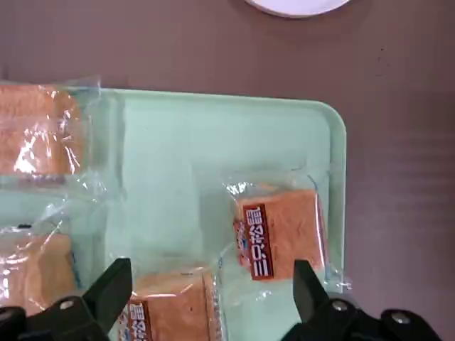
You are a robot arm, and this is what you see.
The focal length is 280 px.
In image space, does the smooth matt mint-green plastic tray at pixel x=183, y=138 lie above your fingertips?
yes
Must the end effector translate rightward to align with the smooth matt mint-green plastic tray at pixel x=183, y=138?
no
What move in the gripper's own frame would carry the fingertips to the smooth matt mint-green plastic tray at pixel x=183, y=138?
left 3.8cm, up 7.0cm and forward 12.7cm
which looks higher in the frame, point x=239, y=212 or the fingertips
point x=239, y=212
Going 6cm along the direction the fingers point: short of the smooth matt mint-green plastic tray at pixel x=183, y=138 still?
yes
